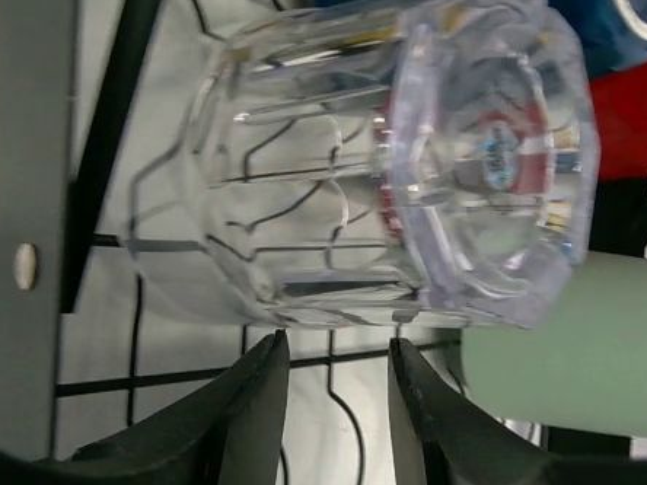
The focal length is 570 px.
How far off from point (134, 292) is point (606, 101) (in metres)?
0.177

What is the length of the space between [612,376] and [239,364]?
155 millimetres

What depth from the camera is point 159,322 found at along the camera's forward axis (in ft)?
0.548

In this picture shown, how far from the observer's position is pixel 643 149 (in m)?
0.212

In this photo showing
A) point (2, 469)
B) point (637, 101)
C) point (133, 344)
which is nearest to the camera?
point (2, 469)

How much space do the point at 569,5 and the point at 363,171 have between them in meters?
0.082

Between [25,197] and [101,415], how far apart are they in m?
0.071

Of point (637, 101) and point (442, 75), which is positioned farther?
point (637, 101)

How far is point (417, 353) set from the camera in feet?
0.418

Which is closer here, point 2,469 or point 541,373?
point 2,469

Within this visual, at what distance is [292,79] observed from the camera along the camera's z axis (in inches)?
4.16

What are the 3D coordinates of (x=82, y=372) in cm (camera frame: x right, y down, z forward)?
(-6.3, 3.4, 15.2)

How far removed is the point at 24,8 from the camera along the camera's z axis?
0.116 metres

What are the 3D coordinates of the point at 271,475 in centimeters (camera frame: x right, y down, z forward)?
(-1.2, 5.3, 12.6)

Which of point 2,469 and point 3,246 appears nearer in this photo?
point 2,469

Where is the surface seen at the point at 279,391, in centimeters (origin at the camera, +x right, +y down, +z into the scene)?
(-1.1, 3.6, 13.6)

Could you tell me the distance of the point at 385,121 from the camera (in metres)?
0.099

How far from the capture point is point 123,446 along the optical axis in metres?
0.078

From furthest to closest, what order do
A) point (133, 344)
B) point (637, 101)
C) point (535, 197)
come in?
1. point (637, 101)
2. point (133, 344)
3. point (535, 197)

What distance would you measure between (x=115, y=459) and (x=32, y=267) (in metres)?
0.046

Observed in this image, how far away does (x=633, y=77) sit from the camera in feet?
0.648

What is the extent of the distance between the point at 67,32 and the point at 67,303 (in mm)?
44

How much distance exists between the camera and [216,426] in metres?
0.086
